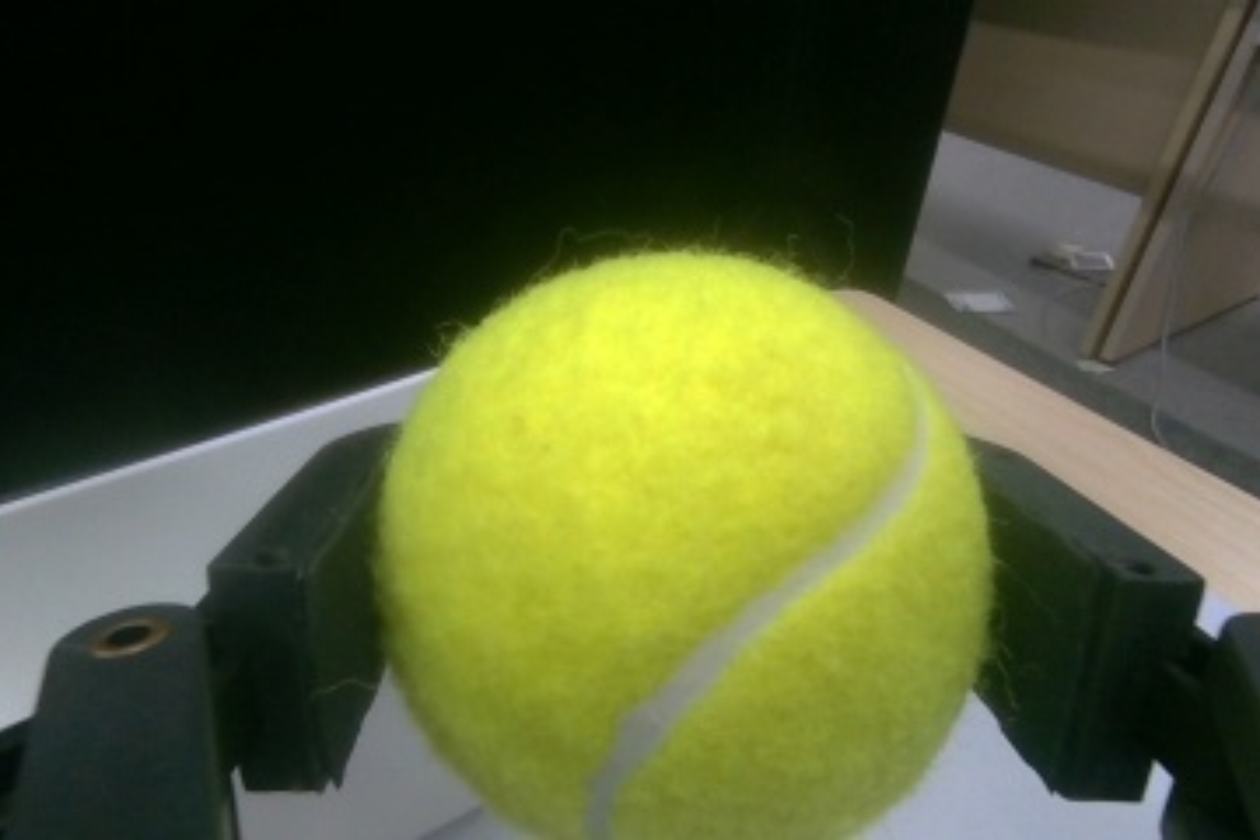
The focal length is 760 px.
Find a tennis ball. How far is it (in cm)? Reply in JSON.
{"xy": [684, 540], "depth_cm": 6.3}
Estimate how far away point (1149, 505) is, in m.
0.351
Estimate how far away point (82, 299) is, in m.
0.995
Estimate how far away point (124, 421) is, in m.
1.126
